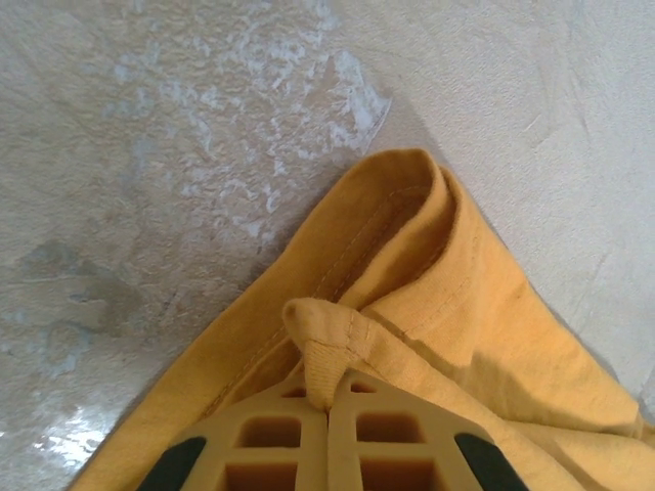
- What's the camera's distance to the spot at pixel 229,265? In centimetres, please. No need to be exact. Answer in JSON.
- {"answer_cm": 10}
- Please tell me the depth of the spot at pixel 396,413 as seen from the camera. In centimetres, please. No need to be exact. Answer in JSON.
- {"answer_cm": 7}
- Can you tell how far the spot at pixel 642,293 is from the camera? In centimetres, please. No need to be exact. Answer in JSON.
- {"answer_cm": 22}
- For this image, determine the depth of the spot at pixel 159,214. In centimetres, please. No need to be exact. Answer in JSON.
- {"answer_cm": 9}
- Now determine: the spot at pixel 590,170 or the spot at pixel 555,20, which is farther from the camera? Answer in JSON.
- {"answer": "spot at pixel 590,170"}
